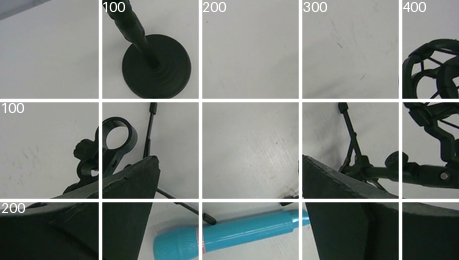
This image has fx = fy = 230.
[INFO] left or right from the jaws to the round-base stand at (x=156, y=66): Left.
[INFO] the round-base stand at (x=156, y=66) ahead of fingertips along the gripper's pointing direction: 0.233 meters.
